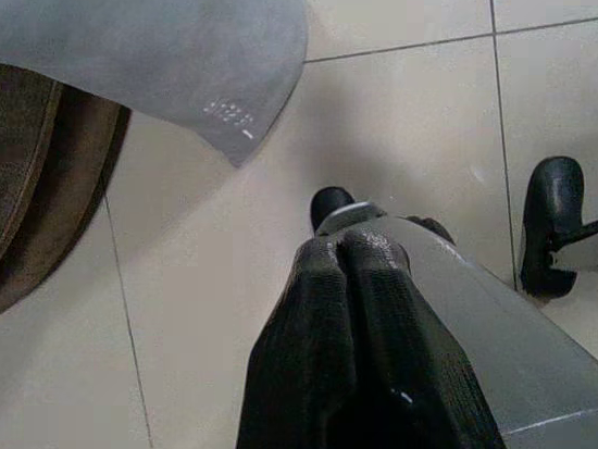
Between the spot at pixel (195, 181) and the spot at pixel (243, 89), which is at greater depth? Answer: the spot at pixel (195, 181)
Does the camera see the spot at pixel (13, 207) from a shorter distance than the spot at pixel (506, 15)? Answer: yes
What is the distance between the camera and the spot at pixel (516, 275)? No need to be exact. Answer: 25 inches
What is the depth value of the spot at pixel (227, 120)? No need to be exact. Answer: 21 inches
